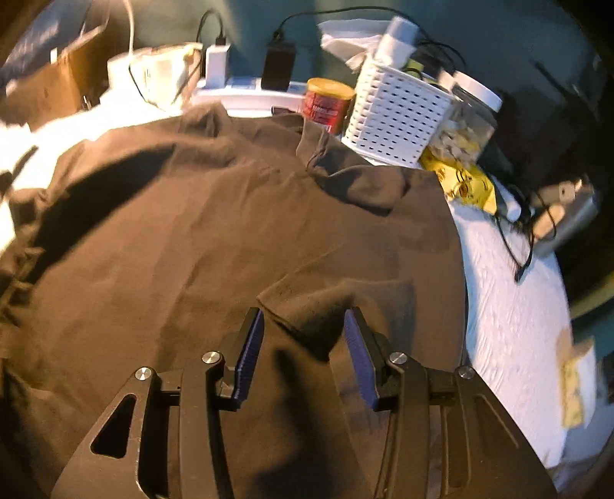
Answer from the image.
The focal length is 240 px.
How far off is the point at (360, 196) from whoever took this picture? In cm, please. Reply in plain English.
The point at (360, 196) is at a depth of 20.0 centimetres.
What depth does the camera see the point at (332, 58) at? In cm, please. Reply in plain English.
The camera is separated from the point at (332, 58) by 23.7 centimetres.
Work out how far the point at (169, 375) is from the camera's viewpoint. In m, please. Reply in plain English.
In this image, the depth of the point at (169, 375) is roughly 0.067 metres.
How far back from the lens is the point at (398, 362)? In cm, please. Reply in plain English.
In this image, the depth of the point at (398, 362) is roughly 7.2 centimetres.
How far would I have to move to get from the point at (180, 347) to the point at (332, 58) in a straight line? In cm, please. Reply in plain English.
From the point at (180, 347) to the point at (332, 58) it is 35.3 centimetres.
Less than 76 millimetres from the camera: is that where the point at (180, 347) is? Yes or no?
no
